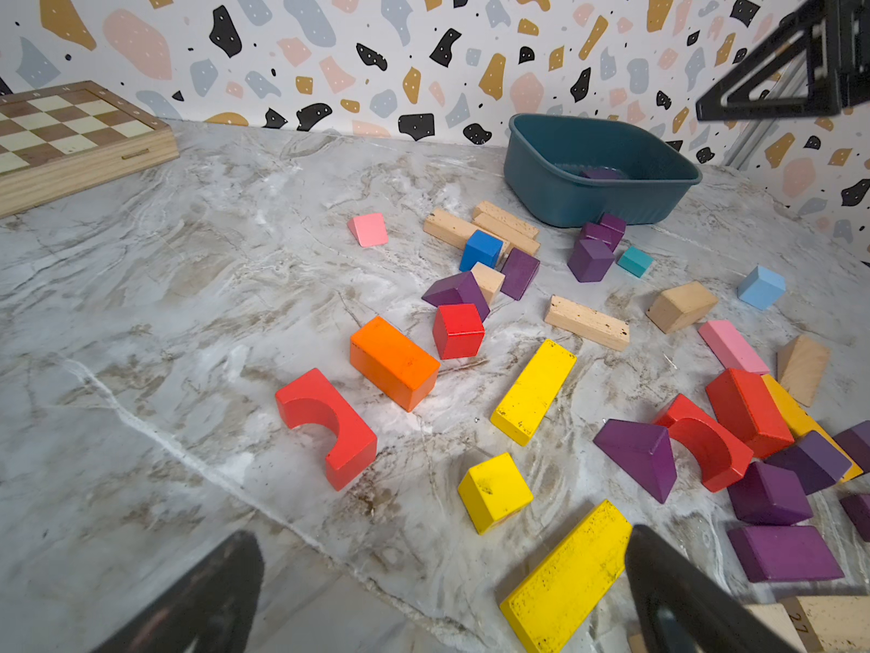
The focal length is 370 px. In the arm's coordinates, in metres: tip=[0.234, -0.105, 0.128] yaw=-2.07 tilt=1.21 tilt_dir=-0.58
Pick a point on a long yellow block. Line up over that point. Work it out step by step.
Long yellow block: at (560, 592)
Going straight down, the gripper lands at: (397, 612)
Error right in the image ≈ 0.079 m
Error up in the image ≈ 0.007 m
Image right, in the arm's axes = (cos(yaw), sin(yaw)) = (cos(-2.07), sin(-2.07)) = (-0.479, -0.878)
Image up, in the arm's axes = (-sin(yaw), cos(yaw)) = (0.878, -0.479)
Move = error right × image right + error up × image up = 0.079 × (-0.479, -0.878) + 0.007 × (0.878, -0.479) = (-0.032, -0.073) m
Goal = tip + move = (0.234, -0.105) + (-0.032, -0.073) = (0.202, -0.178) m
Length of the move = √((-0.032)² + (-0.073)²) = 0.080 m
Lined up to begin with (within 0.02 m)? 0.080 ≥ 0.02, so no
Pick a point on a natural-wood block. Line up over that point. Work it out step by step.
Natural-wood block: at (803, 359)
Going straight down, the gripper lands at: (397, 612)
Error right in the image ≈ 0.367 m
Error up in the image ≈ 0.190 m
Image right, in the arm's axes = (cos(yaw), sin(yaw)) = (cos(-2.07), sin(-2.07)) = (-0.479, -0.878)
Image up, in the arm's axes = (-sin(yaw), cos(yaw)) = (0.878, -0.479)
Move = error right × image right + error up × image up = 0.367 × (-0.479, -0.878) + 0.190 × (0.878, -0.479) = (-0.009, -0.413) m
Goal = tip + move = (0.234, -0.105) + (-0.009, -0.413) = (0.225, -0.518) m
Length of the move = √((-0.009)² + (-0.413)²) = 0.413 m
Lined up to begin with (within 0.02 m)? 0.413 ≥ 0.02, so no
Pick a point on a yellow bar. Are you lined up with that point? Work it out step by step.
Yellow bar: at (799, 423)
Going straight down, the gripper lands at: (397, 612)
Error right in the image ≈ 0.314 m
Error up in the image ≈ 0.123 m
Image right, in the arm's axes = (cos(yaw), sin(yaw)) = (cos(-2.07), sin(-2.07)) = (-0.479, -0.878)
Image up, in the arm's axes = (-sin(yaw), cos(yaw)) = (0.878, -0.479)
Move = error right × image right + error up × image up = 0.314 × (-0.479, -0.878) + 0.123 × (0.878, -0.479) = (-0.042, -0.335) m
Goal = tip + move = (0.234, -0.105) + (-0.042, -0.335) = (0.192, -0.440) m
Length of the move = √((-0.042)² + (-0.335)²) = 0.338 m
Lined up (within 0.02 m)? 0.338 ≥ 0.02, so no
